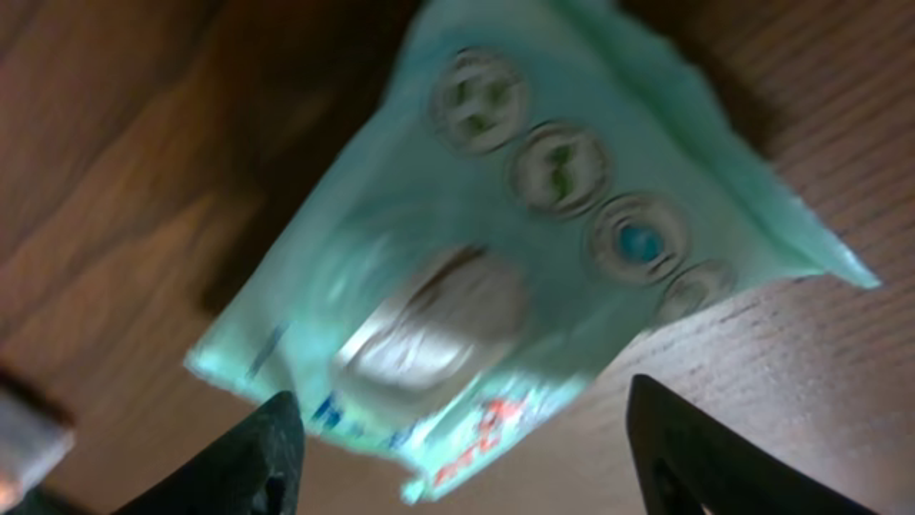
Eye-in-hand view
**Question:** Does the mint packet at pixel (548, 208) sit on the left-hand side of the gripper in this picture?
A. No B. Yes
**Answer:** A

